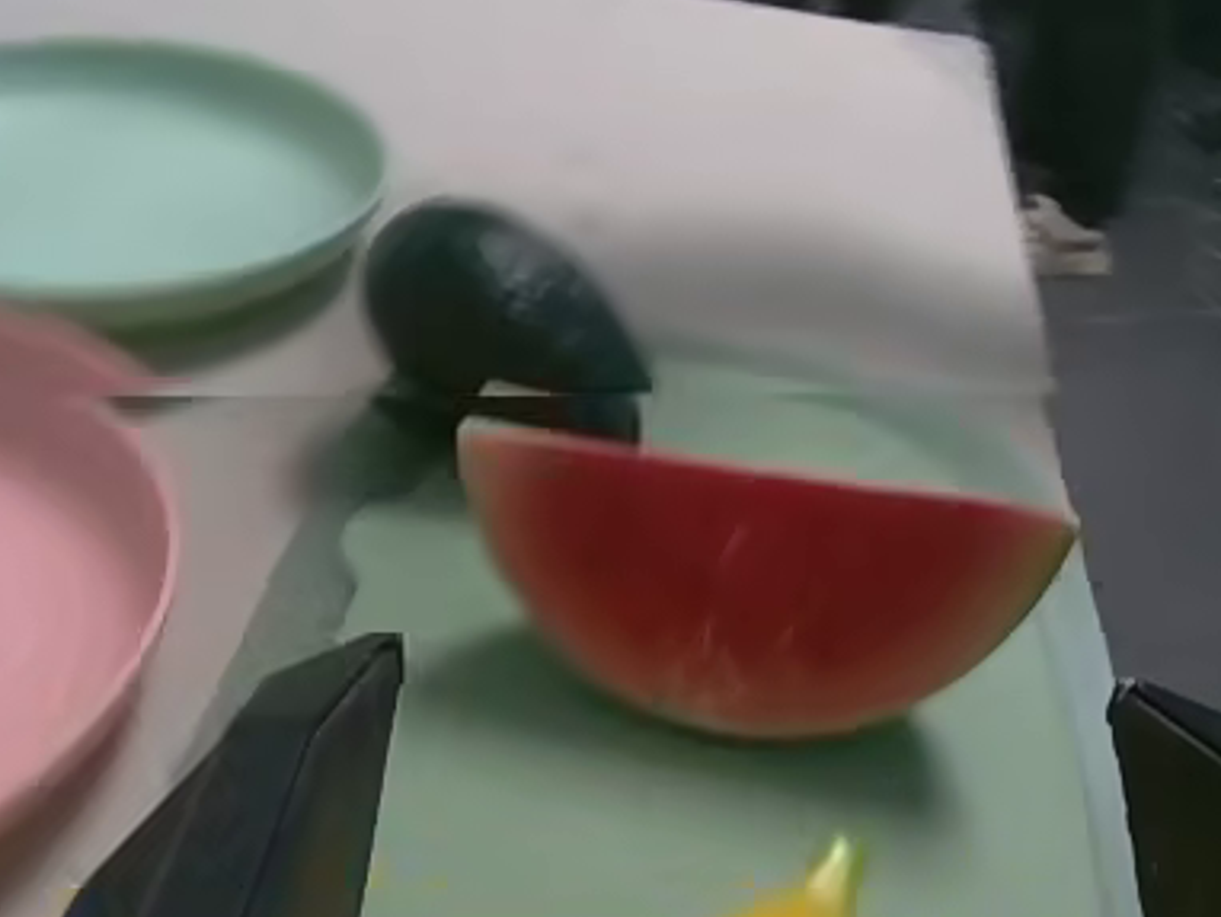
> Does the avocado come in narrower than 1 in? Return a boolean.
False
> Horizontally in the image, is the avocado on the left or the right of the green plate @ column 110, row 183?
Right.
